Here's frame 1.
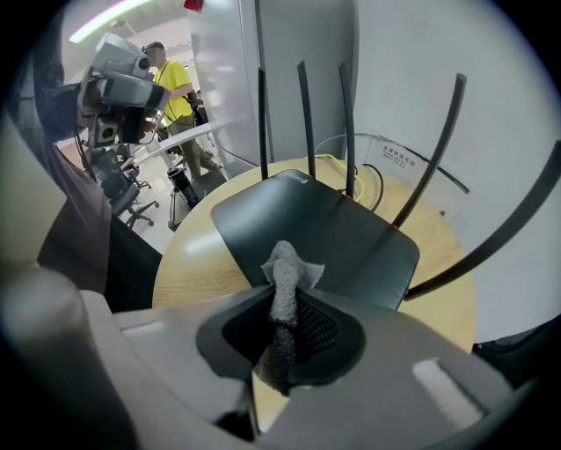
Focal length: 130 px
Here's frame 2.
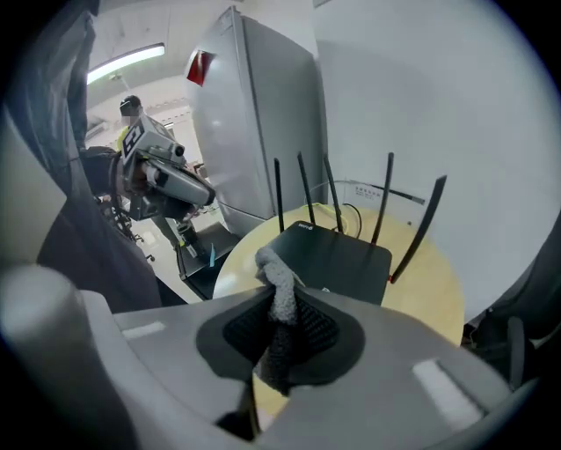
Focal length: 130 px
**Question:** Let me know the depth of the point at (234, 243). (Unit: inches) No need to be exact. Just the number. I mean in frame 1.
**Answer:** 6

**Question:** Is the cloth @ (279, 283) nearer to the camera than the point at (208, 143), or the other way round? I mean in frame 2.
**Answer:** cloth @ (279, 283)

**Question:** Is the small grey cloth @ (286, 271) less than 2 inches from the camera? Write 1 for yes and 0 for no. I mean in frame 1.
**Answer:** 0

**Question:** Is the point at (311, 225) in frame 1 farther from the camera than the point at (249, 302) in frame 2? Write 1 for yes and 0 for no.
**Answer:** 1

